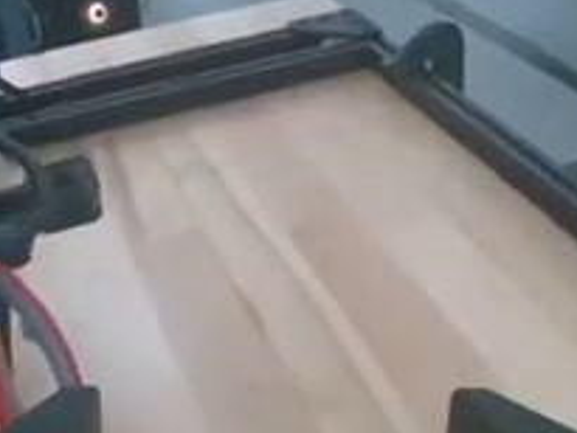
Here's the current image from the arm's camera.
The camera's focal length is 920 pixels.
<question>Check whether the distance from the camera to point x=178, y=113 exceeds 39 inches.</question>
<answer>No.</answer>
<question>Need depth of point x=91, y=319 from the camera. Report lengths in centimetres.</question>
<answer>Approx. 50 centimetres.</answer>
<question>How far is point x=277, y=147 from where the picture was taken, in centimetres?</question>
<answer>Approx. 64 centimetres.</answer>
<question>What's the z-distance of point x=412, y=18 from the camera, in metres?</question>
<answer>Approx. 2.91 metres.</answer>
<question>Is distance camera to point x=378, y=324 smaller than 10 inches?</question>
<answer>No.</answer>
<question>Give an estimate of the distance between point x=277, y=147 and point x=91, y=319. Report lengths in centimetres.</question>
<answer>Approx. 20 centimetres.</answer>
